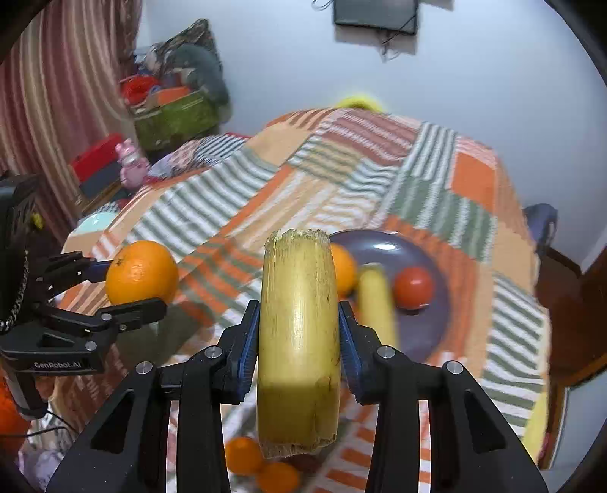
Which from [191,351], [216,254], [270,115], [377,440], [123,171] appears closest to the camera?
[377,440]

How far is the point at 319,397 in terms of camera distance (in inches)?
3.13

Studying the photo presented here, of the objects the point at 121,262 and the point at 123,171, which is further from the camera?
the point at 123,171

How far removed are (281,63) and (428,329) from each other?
140.6 centimetres

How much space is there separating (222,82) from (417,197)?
4.634 ft

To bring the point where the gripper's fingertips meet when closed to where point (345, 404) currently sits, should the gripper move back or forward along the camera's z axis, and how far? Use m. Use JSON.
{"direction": "forward", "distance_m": 0.047}

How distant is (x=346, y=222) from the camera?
31.9cm

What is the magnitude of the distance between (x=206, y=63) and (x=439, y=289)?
1580mm

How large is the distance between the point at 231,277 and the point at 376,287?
170 mm

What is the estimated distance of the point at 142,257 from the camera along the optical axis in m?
0.141

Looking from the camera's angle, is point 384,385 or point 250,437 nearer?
point 384,385

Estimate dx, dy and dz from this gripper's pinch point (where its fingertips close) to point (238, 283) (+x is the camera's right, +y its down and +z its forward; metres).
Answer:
(-0.071, 0.001, 0.146)

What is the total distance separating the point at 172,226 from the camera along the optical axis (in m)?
0.329

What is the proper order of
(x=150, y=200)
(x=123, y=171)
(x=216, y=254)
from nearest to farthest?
(x=216, y=254) → (x=150, y=200) → (x=123, y=171)

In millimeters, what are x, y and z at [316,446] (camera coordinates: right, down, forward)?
(8, 80, 72)

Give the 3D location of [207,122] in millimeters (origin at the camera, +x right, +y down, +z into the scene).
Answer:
(-602, -873, 1332)

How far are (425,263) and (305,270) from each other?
0.214m

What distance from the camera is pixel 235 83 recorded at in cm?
118.9

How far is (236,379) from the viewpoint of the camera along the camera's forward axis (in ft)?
0.224

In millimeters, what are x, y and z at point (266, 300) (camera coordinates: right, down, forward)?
(-14, 22, 105)

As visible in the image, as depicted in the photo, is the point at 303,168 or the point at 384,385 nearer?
the point at 384,385

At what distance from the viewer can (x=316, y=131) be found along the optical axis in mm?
448

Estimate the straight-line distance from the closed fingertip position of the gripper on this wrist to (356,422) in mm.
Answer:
129

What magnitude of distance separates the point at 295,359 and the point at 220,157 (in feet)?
2.795

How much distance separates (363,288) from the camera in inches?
9.06

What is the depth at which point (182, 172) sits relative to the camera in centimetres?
79.4

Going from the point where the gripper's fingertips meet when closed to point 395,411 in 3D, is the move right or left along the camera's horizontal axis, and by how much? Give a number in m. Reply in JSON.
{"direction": "right", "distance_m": 0.026}
